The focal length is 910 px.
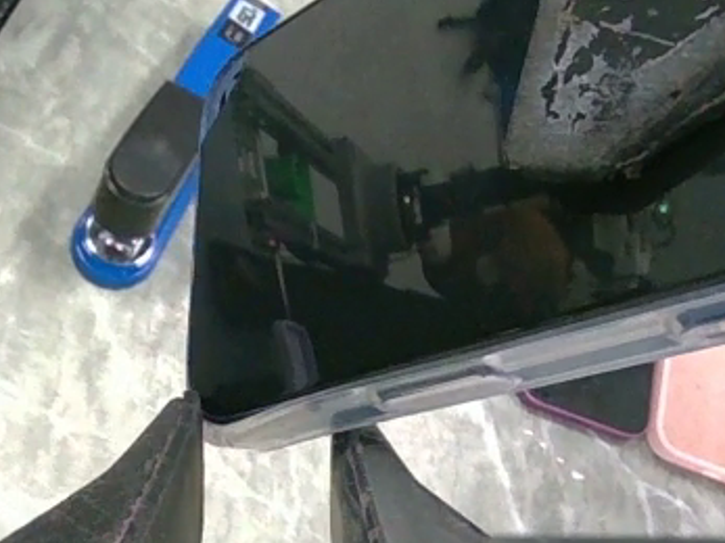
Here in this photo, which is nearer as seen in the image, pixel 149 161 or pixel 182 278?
pixel 149 161

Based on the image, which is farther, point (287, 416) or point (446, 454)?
point (446, 454)

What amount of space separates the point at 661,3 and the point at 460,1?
3.5 centimetres

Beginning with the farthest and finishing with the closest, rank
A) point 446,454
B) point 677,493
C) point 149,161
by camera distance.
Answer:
point 677,493 > point 446,454 > point 149,161

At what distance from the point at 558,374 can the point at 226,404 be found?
5.2 centimetres

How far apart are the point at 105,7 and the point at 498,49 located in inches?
14.04

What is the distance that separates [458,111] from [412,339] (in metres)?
0.031

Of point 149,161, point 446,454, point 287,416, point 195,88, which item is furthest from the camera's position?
point 446,454

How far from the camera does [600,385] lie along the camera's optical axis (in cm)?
44.1

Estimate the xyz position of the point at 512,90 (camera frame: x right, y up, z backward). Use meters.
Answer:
(0.019, 0.022, -0.115)

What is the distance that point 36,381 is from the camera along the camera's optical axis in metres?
0.350

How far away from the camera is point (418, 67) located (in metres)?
0.129

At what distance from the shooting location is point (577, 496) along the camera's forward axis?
420 mm

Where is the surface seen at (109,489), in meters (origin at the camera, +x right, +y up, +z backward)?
(-0.030, -0.026, -0.104)

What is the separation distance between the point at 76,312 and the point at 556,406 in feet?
0.730

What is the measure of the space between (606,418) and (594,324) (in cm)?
35.3

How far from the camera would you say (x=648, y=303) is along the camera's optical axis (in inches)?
3.75

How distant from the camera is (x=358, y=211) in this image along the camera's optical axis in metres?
0.128

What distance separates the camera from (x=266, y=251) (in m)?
0.140

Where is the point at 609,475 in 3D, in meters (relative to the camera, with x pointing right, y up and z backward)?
(0.116, -0.096, -0.431)

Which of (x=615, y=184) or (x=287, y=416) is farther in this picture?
(x=287, y=416)

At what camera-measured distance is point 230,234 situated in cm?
14.7

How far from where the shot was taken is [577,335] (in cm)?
10.2
